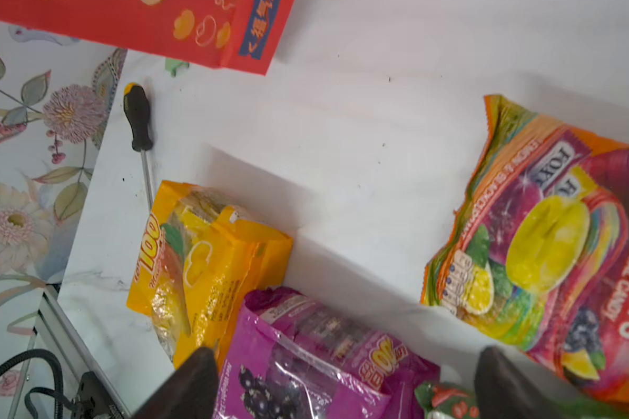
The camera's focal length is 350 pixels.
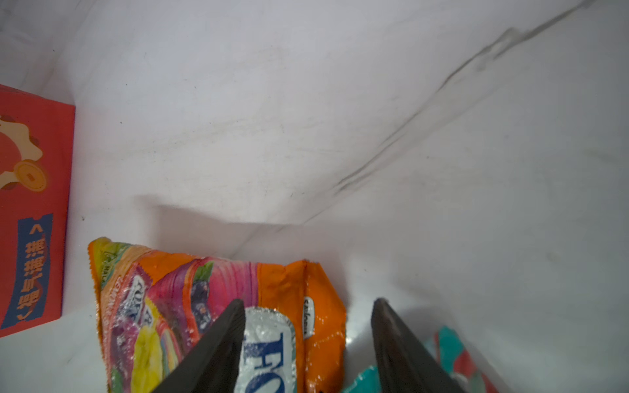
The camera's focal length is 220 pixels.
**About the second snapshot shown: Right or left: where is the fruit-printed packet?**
left

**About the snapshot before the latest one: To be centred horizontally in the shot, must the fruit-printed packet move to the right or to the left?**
left

